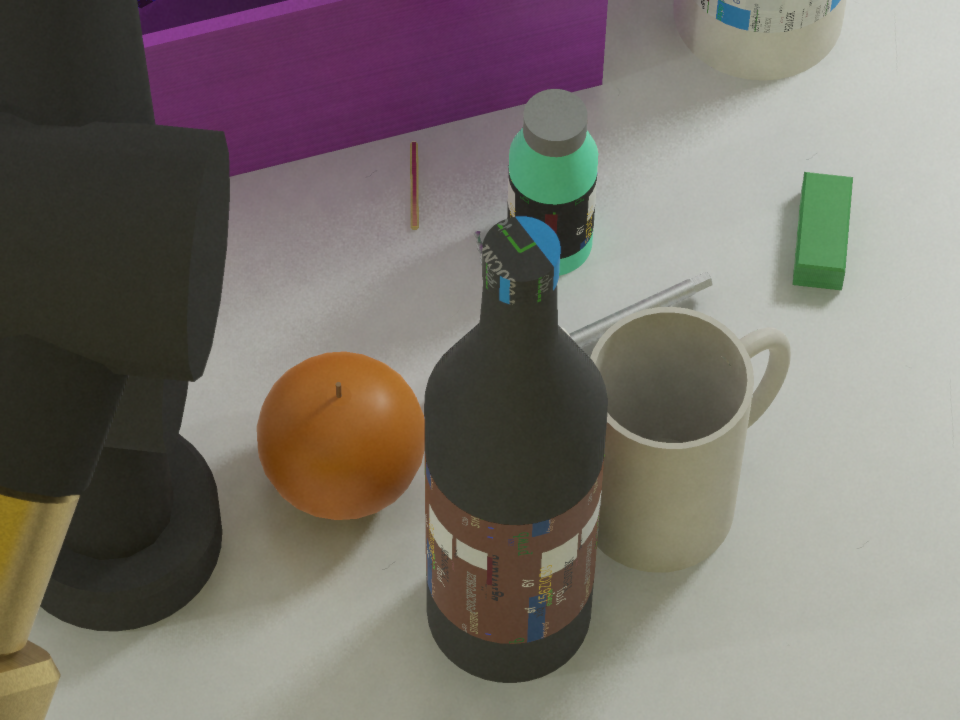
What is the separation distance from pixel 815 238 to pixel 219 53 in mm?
303

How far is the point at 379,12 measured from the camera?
1.557 metres

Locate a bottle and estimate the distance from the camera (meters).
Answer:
(513, 472), 1.326 meters

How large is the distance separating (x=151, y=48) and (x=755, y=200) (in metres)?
0.315

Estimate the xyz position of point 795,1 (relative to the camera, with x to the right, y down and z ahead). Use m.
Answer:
(0.156, -0.177, 1.613)

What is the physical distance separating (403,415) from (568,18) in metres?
0.239

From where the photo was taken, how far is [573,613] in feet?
4.773

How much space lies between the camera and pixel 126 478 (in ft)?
4.672

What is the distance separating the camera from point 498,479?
1.329 m

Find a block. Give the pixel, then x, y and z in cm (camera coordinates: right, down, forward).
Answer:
(823, 231), at (16.8, -6.3, 159.5)

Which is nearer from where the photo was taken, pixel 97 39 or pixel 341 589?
pixel 97 39

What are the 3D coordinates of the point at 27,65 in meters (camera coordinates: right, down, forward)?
(-0.133, -0.087, 0.962)

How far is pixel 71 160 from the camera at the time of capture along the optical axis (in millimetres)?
941

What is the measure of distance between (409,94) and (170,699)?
334 mm

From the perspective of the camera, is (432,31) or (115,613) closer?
(115,613)

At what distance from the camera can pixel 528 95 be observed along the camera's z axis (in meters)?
1.652

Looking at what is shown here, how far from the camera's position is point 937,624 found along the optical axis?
1.505 m

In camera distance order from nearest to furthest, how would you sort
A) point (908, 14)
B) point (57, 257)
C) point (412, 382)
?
point (57, 257), point (412, 382), point (908, 14)

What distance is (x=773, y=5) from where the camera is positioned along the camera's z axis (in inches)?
63.50
